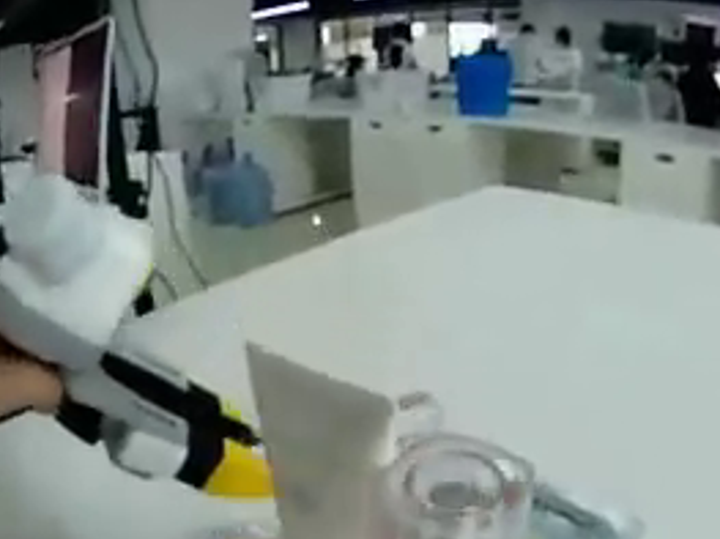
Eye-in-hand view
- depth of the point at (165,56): 4.25 meters
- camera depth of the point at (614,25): 4.65 meters
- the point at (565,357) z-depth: 0.52 meters
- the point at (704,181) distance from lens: 1.96 meters
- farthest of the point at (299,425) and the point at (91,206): the point at (91,206)
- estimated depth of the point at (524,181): 3.12 meters
